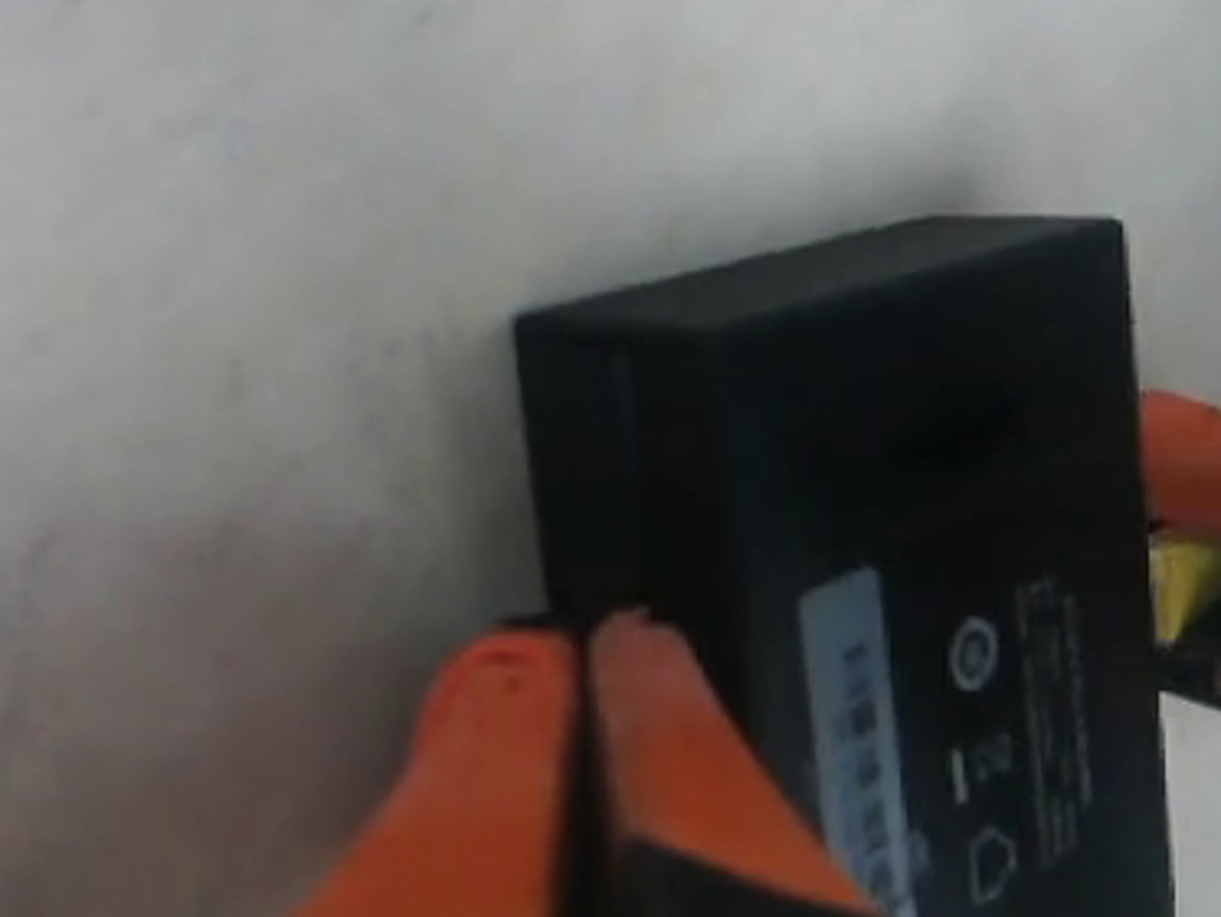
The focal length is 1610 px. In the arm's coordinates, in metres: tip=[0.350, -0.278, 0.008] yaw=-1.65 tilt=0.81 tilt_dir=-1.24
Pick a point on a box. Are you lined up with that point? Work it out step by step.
Box: at (872, 476)
Going straight down, the gripper lands at: (496, 701)
Offset right in the image ≈ 0.018 m
Offset up in the image ≈ 0.019 m
Image right, in the arm's axes = (cos(yaw), sin(yaw)) = (cos(-1.65), sin(-1.65)) = (-0.079, -0.997)
Image up, in the arm's axes = (-sin(yaw), cos(yaw)) = (0.997, -0.079)
Move = offset right · image right + offset up · image up = 0.018 · (-0.079, -0.997) + 0.019 · (0.997, -0.079) = (0.018, -0.019) m
Target = tip + move = (0.350, -0.278) + (0.018, -0.019) = (0.368, -0.297) m
Distance to move = √(0.018² + (-0.019)²) = 0.026 m
Lined up (within 0.02 m)? 0.026 ≥ 0.02, so no
